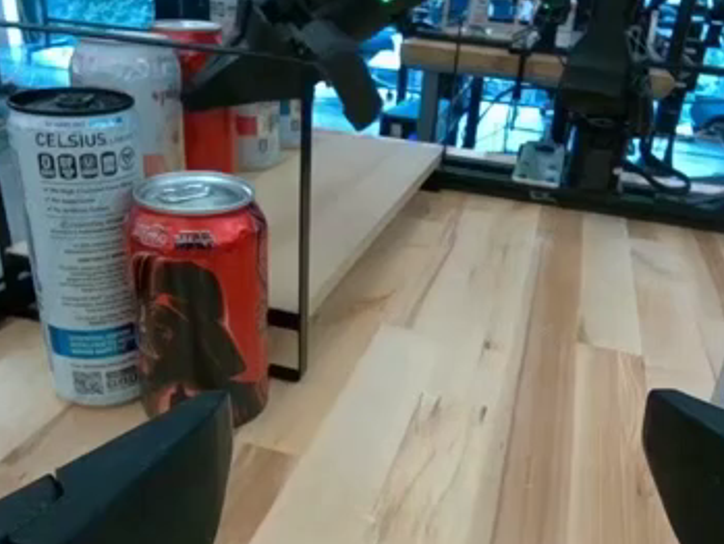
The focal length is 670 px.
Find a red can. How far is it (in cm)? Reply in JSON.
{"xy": [198, 241], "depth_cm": 29.3}
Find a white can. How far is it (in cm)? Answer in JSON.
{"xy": [125, 67], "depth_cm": 34.6}
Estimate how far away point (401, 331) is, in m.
0.47
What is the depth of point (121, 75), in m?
0.34
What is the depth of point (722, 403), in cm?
31.8
